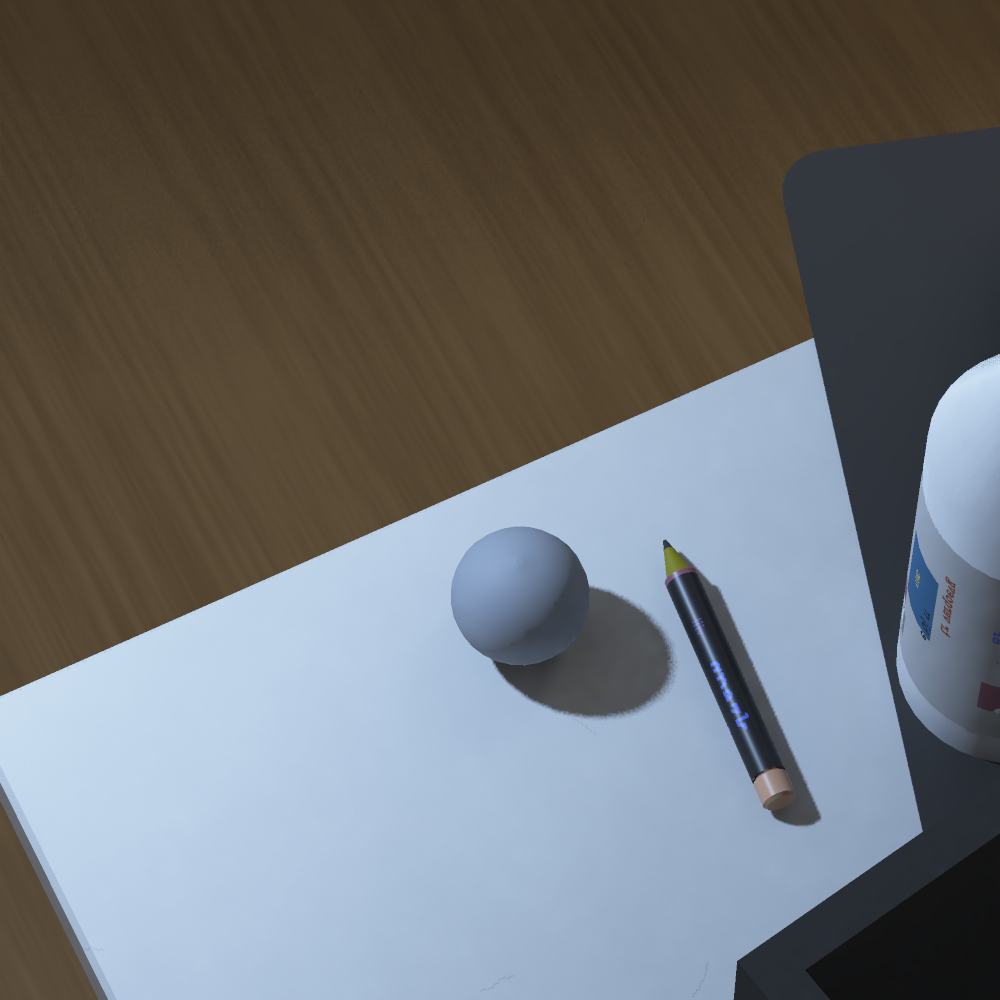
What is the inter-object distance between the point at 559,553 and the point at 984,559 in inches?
5.59

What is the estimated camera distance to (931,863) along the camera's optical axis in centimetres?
97.7

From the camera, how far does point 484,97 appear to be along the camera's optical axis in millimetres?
2263

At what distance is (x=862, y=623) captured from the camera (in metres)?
1.257

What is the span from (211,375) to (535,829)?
3.214 feet

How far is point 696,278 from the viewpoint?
2.206 m

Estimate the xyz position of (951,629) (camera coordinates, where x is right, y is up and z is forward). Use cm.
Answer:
(12.3, -3.5, 118.2)

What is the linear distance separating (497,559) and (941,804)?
5.66 inches

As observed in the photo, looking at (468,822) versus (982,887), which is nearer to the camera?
(982,887)

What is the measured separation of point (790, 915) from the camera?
3.974ft

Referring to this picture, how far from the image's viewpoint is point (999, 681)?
46.91 inches

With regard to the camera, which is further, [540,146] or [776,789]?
[540,146]

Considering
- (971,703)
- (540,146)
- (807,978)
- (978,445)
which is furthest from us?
(540,146)

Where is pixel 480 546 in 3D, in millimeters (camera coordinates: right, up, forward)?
(-6, -13, 1232)

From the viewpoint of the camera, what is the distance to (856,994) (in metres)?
1.002

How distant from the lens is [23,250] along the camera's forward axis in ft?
7.280

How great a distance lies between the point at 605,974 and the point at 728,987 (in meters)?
0.034

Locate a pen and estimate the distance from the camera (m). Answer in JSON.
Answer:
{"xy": [727, 682], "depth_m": 1.237}
